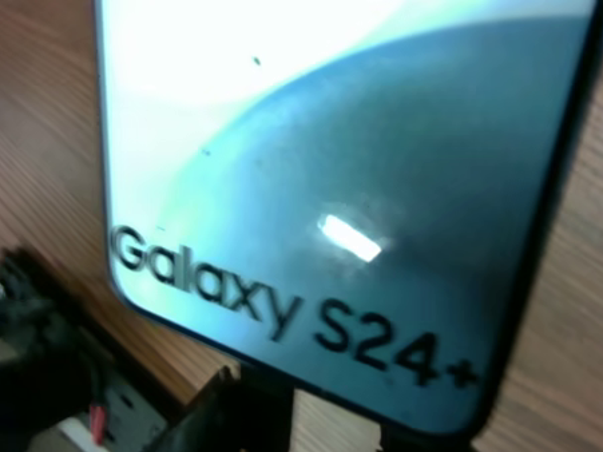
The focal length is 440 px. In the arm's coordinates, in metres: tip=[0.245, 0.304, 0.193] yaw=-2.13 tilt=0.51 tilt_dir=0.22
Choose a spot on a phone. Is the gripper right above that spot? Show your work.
Phone: pixel (342, 133)
Spot straight below the gripper: (321, 398)
Error right in the image ≈ 0.015 m
Error up in the image ≈ 0.052 m
Image right, in the arm's axes = (cos(yaw), sin(yaw)) = (cos(-2.13), sin(-2.13)) = (-0.531, -0.848)
Image up, in the arm's axes = (-sin(yaw), cos(yaw)) = (0.848, -0.531)
Move = error right · image right + error up · image up = 0.015 · (-0.531, -0.848) + 0.052 · (0.848, -0.531) = (0.036, -0.040) m
Goal = tip + move = (0.245, 0.304) + (0.036, -0.040) = (0.281, 0.264) m
Distance to move = √(0.036² + (-0.040)²) = 0.054 m
Lined up (within 0.02 m)? 0.054 ≥ 0.02, so no
